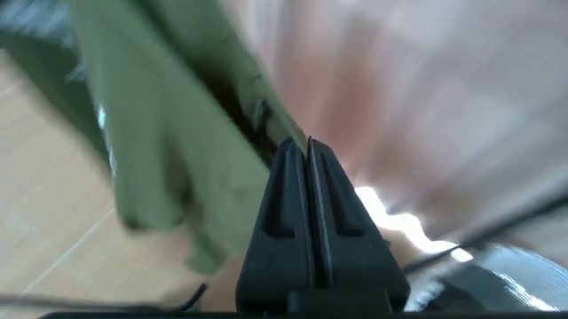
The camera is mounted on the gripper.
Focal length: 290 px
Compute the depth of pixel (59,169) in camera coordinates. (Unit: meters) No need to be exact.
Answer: About 1.07 meters from the camera.
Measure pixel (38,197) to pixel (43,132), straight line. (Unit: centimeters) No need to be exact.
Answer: My estimate is 28 centimeters.
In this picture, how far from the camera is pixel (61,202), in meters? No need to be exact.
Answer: About 1.02 meters.
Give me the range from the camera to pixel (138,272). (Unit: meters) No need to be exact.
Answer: Around 0.94 meters.
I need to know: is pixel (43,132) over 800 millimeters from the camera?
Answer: yes
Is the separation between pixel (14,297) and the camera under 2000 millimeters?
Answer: yes
